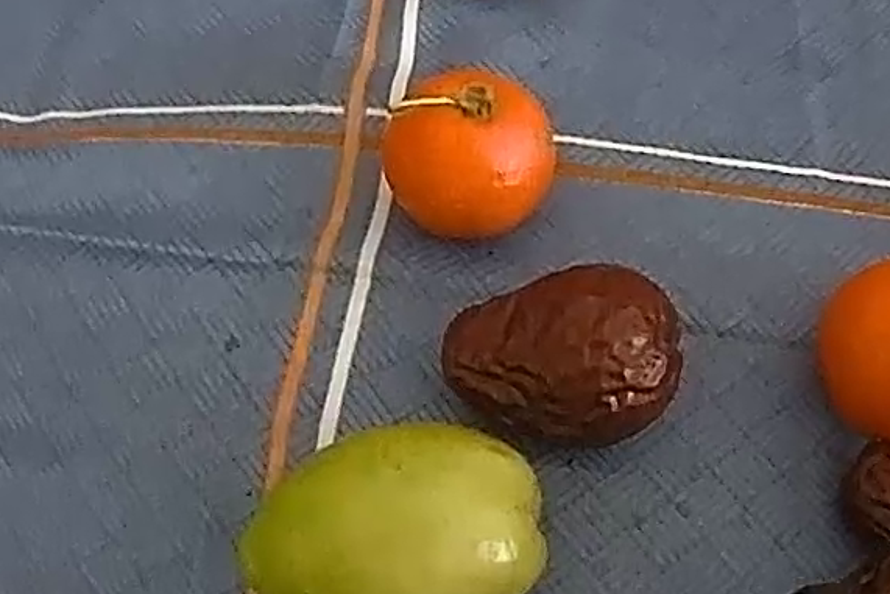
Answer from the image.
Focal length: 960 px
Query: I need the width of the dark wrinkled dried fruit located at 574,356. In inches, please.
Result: 1.7 in
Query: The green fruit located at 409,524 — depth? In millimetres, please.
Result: 154 mm
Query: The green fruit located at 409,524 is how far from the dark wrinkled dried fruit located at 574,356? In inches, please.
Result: 1.7 in
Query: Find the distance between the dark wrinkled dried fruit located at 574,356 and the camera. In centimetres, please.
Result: 16.8 cm
